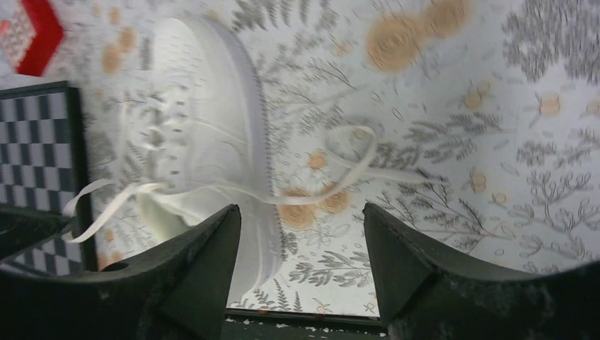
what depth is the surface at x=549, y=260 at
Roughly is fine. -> That's 22 cm.
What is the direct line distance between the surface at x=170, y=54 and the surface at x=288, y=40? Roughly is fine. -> Roughly 11 cm.
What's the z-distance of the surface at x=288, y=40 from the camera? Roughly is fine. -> Estimated at 29 cm.
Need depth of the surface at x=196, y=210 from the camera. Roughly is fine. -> The camera is 23 cm from the surface at x=196, y=210.
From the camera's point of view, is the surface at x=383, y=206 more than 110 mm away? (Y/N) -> Y
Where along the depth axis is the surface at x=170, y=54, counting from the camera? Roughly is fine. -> Its depth is about 28 cm.
